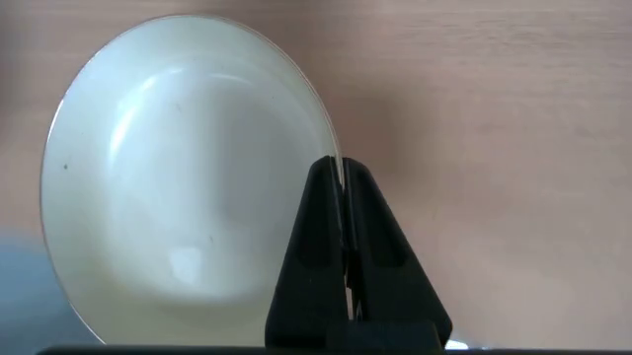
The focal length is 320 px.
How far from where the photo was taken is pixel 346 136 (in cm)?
21.7

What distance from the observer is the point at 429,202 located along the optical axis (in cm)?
20.8

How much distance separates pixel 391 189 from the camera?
20.9cm

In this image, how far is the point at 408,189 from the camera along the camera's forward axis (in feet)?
0.687

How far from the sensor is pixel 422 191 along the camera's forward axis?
20.9cm

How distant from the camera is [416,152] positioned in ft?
0.687
